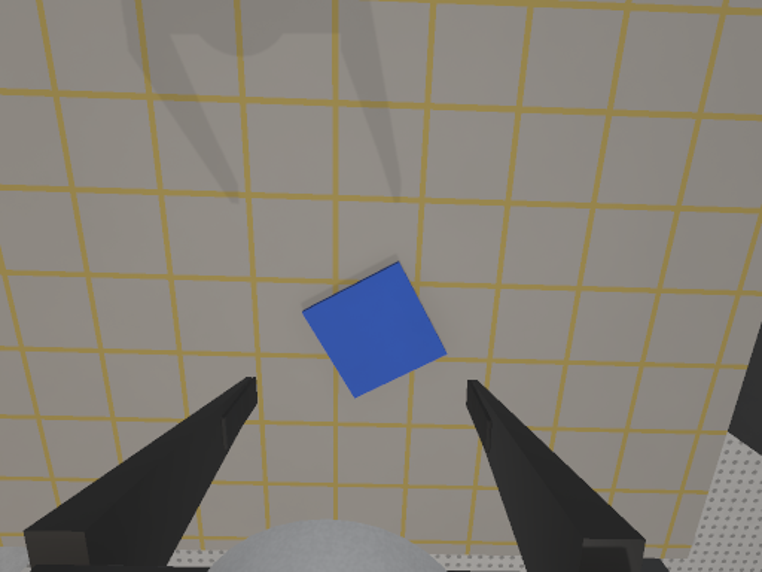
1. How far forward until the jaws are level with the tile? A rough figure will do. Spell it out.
Ten centimetres
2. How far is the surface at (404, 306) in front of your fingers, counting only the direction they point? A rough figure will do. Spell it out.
Nine centimetres
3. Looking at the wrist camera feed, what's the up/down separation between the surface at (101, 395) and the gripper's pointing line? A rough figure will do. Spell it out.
Six centimetres down
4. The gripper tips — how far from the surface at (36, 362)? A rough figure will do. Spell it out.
Twenty-seven centimetres
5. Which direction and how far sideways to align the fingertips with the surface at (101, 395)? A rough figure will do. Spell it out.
Twenty-one centimetres left
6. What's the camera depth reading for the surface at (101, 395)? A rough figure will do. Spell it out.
Twenty-nine centimetres
